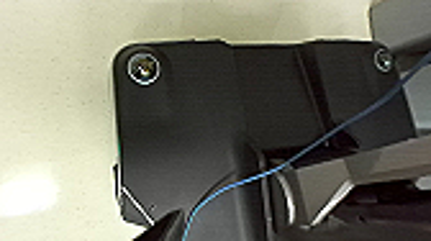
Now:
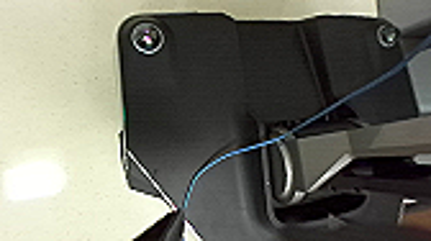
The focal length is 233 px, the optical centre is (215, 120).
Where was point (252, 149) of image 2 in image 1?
[252, 181]
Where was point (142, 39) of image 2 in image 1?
[137, 70]
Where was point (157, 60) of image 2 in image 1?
[153, 90]
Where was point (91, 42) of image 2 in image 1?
[85, 64]
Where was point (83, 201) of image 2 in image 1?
[75, 229]
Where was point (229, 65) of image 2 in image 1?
[227, 93]
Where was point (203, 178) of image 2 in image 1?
[201, 213]
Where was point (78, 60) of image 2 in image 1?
[71, 82]
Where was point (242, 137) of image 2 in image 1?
[242, 167]
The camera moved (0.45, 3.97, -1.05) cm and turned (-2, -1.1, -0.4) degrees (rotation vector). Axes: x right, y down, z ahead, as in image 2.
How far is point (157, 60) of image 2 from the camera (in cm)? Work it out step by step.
In image 1: (153, 90)
Lens distortion: small
Corrected for the turn = (153, 90) rotated by (2, 1.1, 0.4) degrees = (158, 81)
Parallax in y = 81 − 60 = 21 px
Pixels from centre = 81 − 120 = -39 px
Depth = (focal length × move down − pixels from centre × move ahead) ÷ parallax = (233 × 3.97 − (-39) × (-1.05)) ÷ 21 = (925.01 − 40.95) ÷ 21 = 884.06 ÷ 21 = 42.1 cm
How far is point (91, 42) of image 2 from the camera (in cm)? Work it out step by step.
In image 1: (85, 64)
Lens distortion: small
Corrected for the turn = (85, 64) rotated by (2, 1.1, 0.4) degrees = (90, 55)
Parallax in y = 55 − 42 = 13 px
Pixels from centre = 55 − 120 = -65 px
Depth = (focal length × move down − pixels from centre × move ahead) ÷ parallax = (233 × 3.97 − (-65) × (-1.05)) ÷ 13 = (925.01 − 68.25) ÷ 13 = 856.76 ÷ 13 = 65.9 cm
